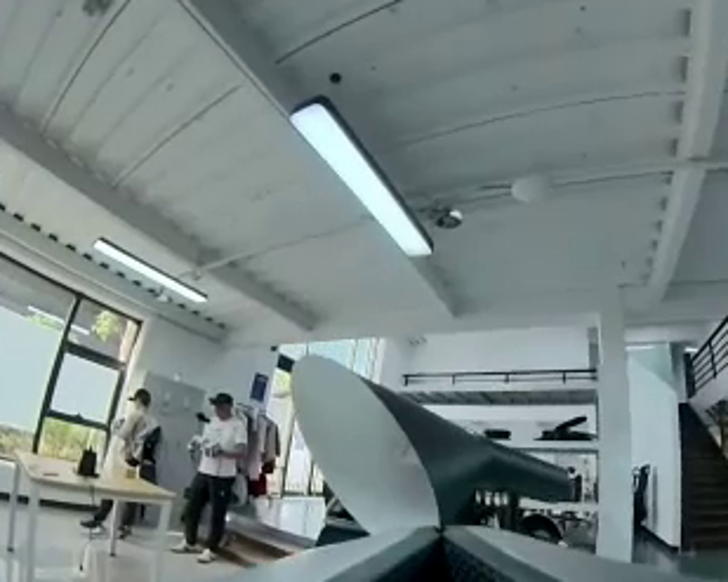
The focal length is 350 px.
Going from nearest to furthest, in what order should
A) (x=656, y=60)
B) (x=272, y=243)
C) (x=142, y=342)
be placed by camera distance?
(x=656, y=60), (x=272, y=243), (x=142, y=342)

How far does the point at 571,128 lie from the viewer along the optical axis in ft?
4.608

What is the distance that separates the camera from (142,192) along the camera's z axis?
2333 millimetres

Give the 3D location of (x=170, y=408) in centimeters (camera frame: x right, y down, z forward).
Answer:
(-204.5, 116.0, 342.4)

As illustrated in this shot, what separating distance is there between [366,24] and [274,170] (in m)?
0.994

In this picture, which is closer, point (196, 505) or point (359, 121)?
point (359, 121)

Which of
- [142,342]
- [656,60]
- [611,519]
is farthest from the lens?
[142,342]

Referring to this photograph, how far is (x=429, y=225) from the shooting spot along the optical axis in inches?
87.33

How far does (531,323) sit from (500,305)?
298 mm

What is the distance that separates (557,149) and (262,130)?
4.784ft

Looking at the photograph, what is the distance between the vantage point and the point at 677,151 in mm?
1275

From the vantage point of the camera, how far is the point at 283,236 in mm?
2596

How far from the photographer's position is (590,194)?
169.8 cm

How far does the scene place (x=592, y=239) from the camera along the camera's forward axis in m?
1.992

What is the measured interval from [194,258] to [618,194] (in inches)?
117.12

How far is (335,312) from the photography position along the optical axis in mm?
3634

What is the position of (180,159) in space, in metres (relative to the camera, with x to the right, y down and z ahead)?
(-1.097, -0.797, 2.035)

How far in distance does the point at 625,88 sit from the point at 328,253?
83.11 inches

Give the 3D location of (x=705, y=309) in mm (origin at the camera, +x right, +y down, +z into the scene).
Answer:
(2515, 50, 1924)

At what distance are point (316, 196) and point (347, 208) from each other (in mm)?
200

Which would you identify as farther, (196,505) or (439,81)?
(196,505)

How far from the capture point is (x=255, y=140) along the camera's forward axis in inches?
73.17

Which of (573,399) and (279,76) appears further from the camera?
(573,399)
